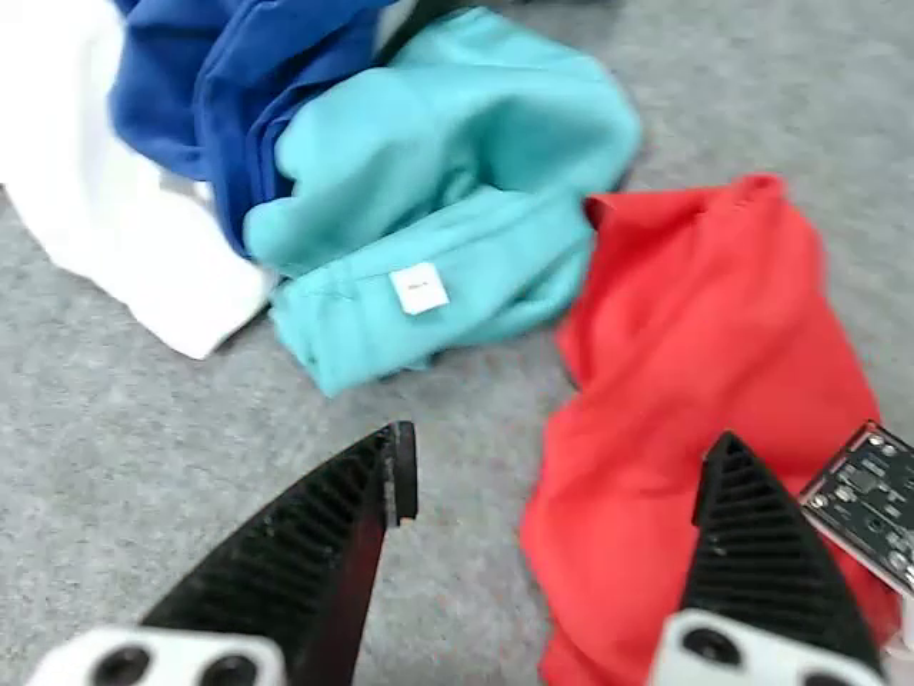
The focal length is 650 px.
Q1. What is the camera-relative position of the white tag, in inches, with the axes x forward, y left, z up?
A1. (10.2, 0.3, 0.8)

